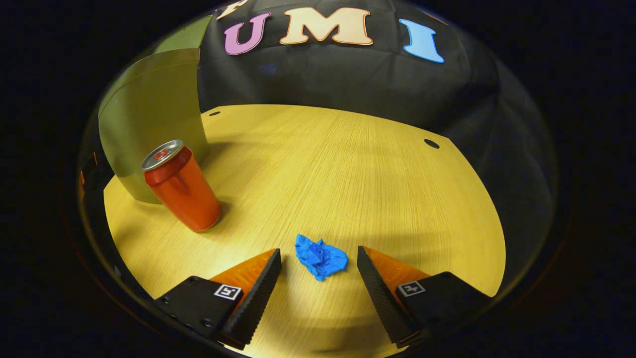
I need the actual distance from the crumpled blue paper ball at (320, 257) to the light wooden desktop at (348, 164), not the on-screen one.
approximately 7.8 inches

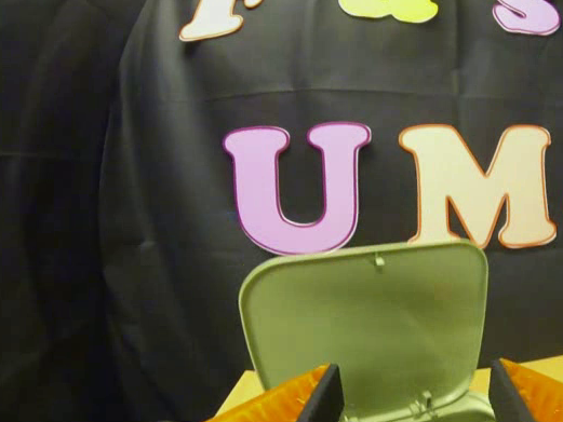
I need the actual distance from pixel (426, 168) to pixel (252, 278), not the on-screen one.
approximately 20.2 inches

